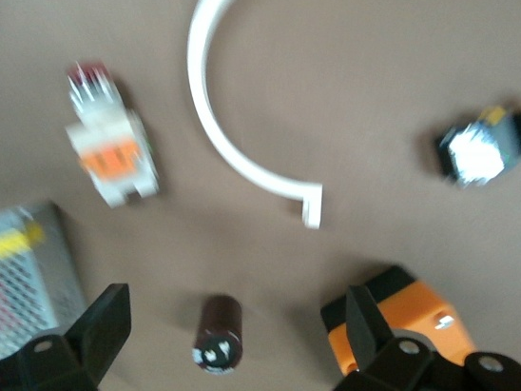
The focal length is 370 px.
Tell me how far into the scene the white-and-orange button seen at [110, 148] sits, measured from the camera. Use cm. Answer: About 21.8 centimeters.
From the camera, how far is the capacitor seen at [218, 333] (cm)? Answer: About 21.8 centimeters.
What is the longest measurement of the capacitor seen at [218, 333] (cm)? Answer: About 5.3 centimeters.
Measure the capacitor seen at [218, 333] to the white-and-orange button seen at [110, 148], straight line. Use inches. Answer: About 5.0 inches.
